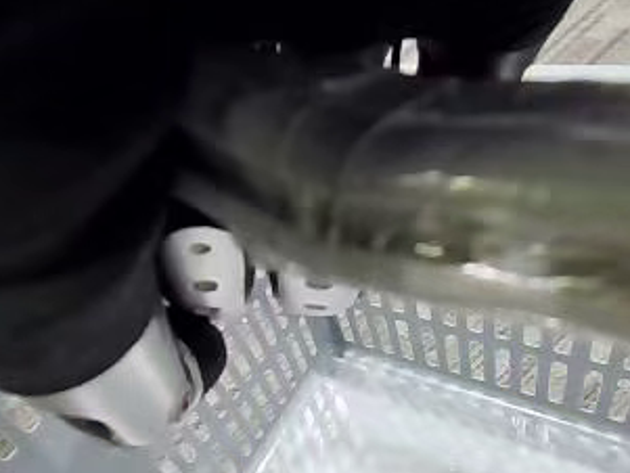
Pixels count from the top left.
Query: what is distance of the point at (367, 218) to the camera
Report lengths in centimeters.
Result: 6.3 centimeters.
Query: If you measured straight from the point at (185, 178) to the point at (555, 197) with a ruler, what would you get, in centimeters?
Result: Estimated: 3.9 centimeters.
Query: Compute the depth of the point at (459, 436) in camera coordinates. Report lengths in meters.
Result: Close to 0.328 meters.
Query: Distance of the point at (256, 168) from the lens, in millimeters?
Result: The camera is 69 millimeters from the point at (256, 168).
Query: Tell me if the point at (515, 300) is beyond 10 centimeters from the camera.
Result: No
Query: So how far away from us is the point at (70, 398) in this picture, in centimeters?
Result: 8.0 centimeters from the camera.
